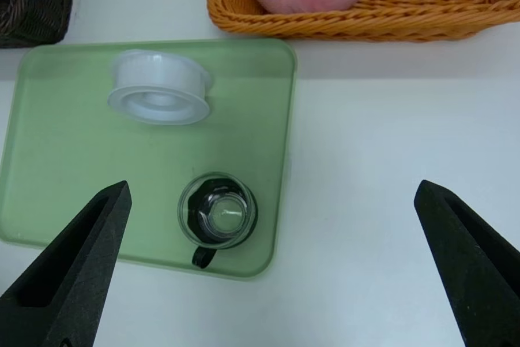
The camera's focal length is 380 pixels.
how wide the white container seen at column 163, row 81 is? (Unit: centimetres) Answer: 8.8 centimetres
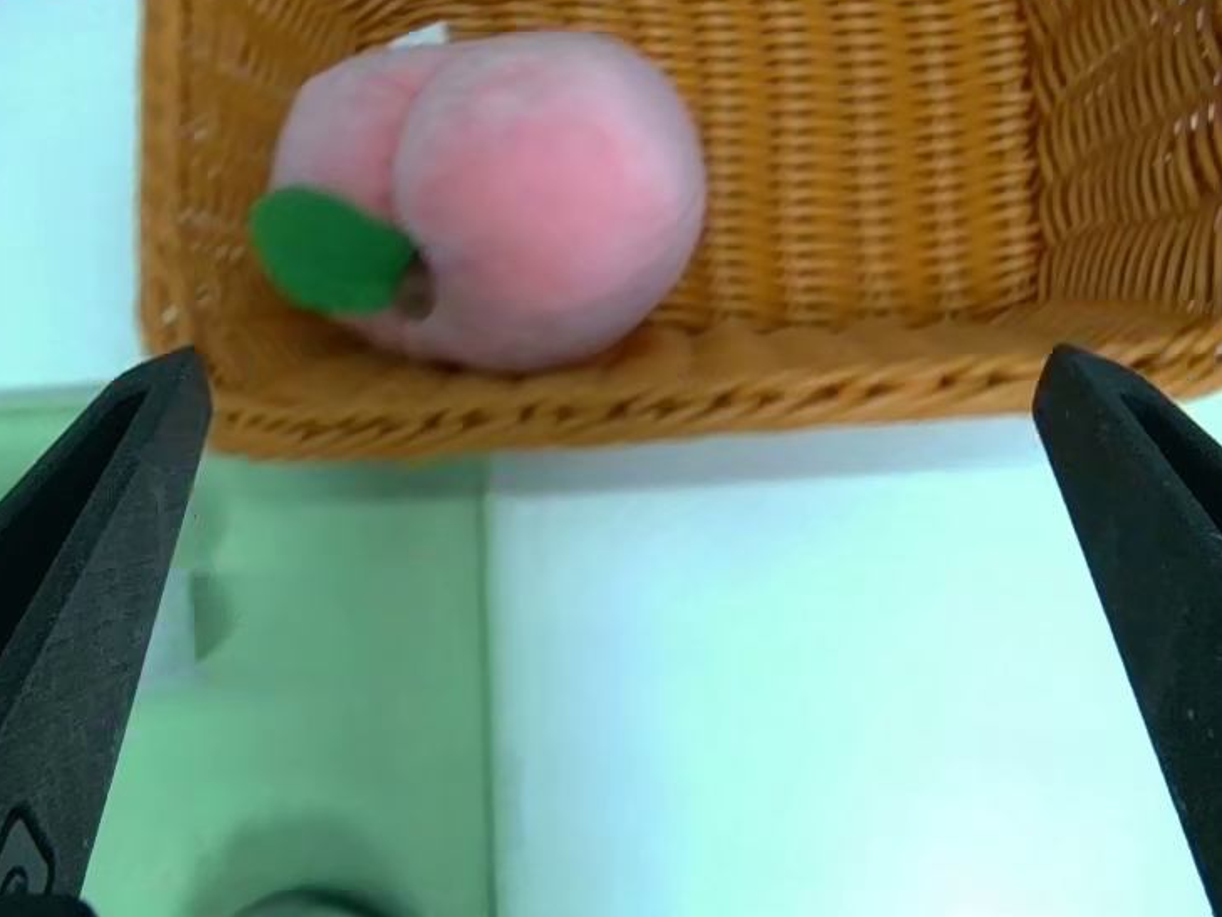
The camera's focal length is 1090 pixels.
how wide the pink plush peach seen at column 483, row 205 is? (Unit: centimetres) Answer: 11.5 centimetres
